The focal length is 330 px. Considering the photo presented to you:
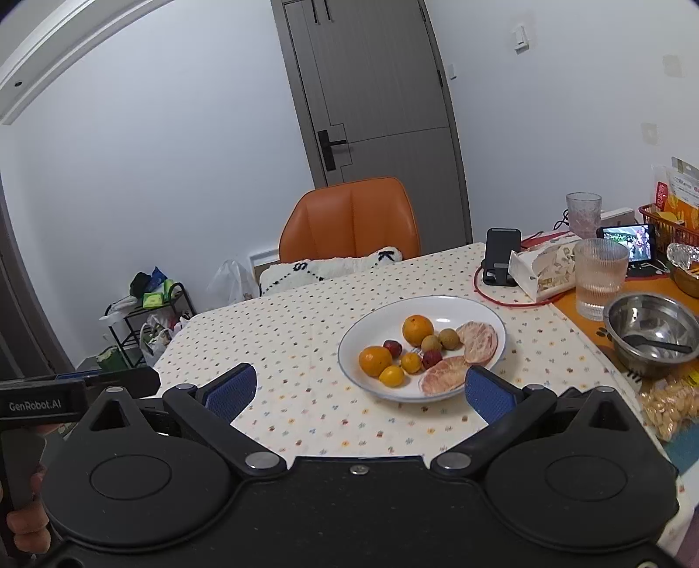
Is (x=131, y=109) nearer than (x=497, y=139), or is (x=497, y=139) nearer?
(x=497, y=139)

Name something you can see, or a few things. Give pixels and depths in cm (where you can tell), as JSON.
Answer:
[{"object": "small black wire rack", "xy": [144, 315]}, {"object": "orange chair", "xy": [350, 219], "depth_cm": 104.1}, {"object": "steel bowl", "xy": [653, 332]}]

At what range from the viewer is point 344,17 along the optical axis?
4.638 ft

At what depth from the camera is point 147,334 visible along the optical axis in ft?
5.69

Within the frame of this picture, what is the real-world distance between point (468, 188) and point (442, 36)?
0.96 metres

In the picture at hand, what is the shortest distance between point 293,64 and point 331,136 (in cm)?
50.4

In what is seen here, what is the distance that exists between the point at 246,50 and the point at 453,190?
5.023ft

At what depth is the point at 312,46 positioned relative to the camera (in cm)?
147.3

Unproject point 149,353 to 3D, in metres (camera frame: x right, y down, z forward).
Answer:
(-1.273, 0.390, 1.653)

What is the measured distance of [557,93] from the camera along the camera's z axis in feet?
2.61

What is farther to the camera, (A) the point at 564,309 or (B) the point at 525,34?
(B) the point at 525,34

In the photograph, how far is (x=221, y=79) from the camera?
1.50 metres

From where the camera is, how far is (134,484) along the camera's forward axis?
40 millimetres

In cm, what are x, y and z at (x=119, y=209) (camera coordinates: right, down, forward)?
(-160.4, -53.4, 170.5)

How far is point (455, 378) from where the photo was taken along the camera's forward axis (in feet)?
1.12

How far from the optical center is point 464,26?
114.8cm

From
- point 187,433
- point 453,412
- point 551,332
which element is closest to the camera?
point 187,433

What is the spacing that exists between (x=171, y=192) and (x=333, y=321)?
5.733 feet
